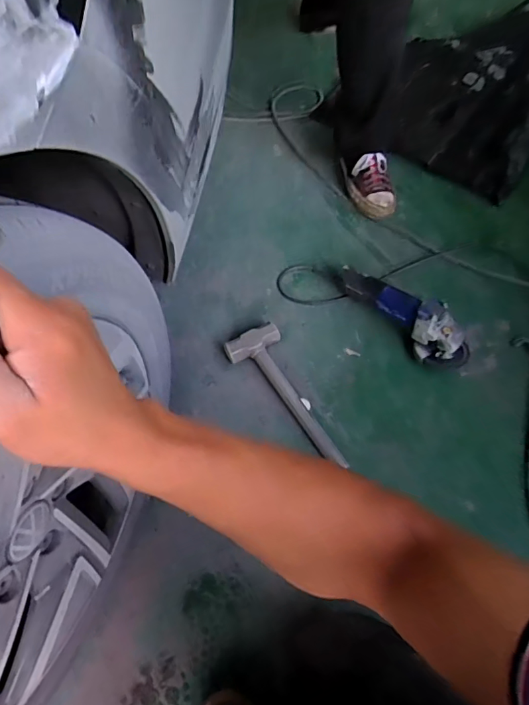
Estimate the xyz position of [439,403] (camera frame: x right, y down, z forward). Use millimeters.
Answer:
(323, 95, 880)

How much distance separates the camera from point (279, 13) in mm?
1378

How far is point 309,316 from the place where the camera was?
1.01m

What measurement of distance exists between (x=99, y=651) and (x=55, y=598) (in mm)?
197

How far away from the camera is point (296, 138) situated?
1204 mm

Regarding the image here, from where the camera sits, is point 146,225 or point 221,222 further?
point 221,222

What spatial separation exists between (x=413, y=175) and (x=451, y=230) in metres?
0.18

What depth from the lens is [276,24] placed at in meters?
1.38

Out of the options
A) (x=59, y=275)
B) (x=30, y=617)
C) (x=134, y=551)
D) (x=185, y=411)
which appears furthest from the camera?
(x=185, y=411)

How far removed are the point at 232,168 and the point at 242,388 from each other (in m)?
0.58

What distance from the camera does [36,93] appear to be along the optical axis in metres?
0.30

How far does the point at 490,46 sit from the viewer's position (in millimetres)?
1229

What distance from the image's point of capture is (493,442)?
2.704 feet

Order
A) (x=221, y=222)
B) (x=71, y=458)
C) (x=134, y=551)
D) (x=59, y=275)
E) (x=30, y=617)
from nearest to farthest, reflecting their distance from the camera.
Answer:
(x=71, y=458), (x=59, y=275), (x=30, y=617), (x=134, y=551), (x=221, y=222)

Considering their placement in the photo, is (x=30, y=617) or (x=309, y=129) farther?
(x=309, y=129)

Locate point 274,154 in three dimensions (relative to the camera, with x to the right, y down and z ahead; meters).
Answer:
(0.023, -0.480, 1.156)

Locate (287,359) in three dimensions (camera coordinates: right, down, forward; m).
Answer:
(0.045, 0.014, 0.942)

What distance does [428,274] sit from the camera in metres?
1.01

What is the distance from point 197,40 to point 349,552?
60.5 centimetres

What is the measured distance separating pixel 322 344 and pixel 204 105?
0.48 m

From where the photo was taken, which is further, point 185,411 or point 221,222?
point 221,222

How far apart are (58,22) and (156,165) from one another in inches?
7.63

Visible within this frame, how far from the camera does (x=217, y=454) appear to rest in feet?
0.97
